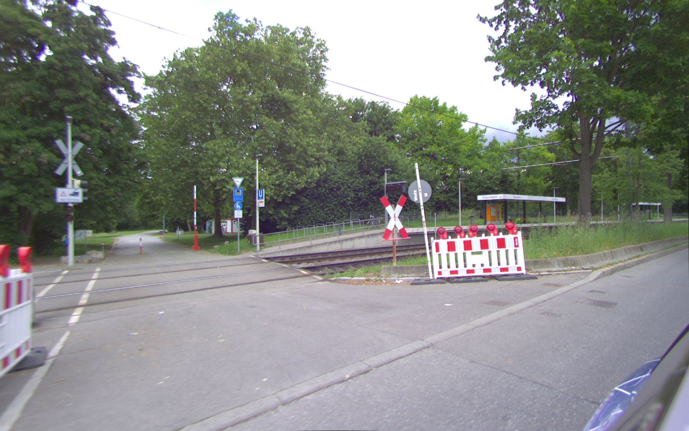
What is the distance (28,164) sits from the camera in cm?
1564

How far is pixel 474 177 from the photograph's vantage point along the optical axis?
1676 inches

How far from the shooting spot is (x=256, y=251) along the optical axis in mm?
18840

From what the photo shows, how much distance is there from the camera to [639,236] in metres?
13.8

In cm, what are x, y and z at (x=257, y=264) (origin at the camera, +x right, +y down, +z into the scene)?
(-308, 193, 1334)

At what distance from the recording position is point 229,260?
14.5 m

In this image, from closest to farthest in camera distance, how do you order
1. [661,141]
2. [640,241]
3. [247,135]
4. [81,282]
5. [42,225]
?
[81,282] → [640,241] → [661,141] → [42,225] → [247,135]

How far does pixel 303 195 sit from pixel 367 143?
6.58 meters

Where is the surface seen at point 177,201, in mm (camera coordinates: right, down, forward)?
(-13187, -747, 28938)

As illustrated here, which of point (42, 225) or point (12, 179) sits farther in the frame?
point (42, 225)

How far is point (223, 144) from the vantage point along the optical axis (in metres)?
25.9

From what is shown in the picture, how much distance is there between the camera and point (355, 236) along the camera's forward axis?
71.2 feet

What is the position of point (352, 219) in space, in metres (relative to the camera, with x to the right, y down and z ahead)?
(0.96, 0.58, 26.24)

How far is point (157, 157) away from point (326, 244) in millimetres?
15798

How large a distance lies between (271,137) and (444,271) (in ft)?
69.4

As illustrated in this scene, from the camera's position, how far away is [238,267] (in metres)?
12.6

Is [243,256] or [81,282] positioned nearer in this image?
[81,282]

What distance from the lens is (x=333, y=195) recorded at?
1120 inches

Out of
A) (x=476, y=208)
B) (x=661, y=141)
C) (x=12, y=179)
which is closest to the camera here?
(x=12, y=179)

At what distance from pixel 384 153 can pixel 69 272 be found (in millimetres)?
22569

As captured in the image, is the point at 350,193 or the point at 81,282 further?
the point at 350,193

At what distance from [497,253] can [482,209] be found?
3528 centimetres

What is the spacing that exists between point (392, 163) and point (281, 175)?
9.52 m
